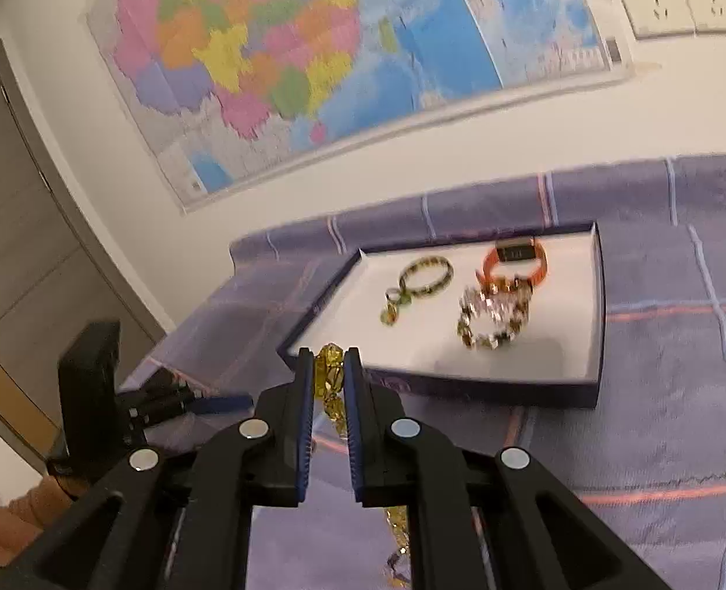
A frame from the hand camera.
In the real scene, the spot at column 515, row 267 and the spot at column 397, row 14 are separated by 12.5 in, point to point.
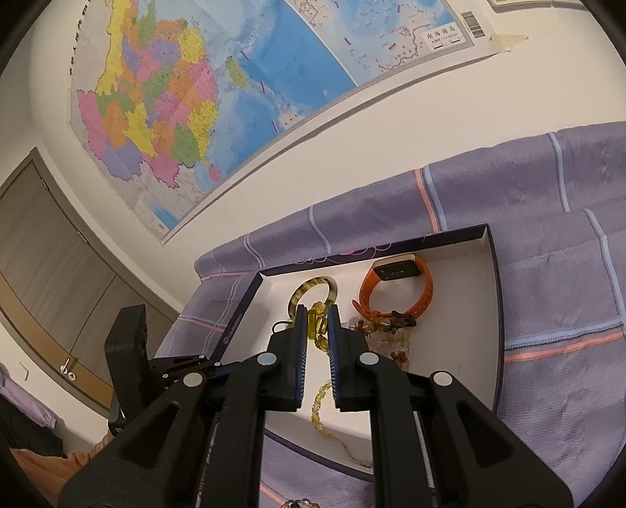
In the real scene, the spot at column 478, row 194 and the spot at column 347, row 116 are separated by 6.6 in, point to point.
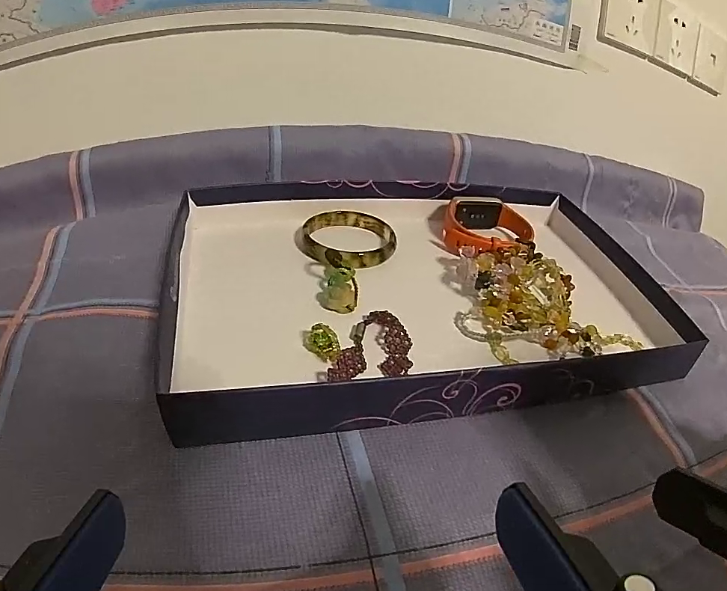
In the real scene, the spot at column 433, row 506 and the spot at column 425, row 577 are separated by 1.2 in, point to point.
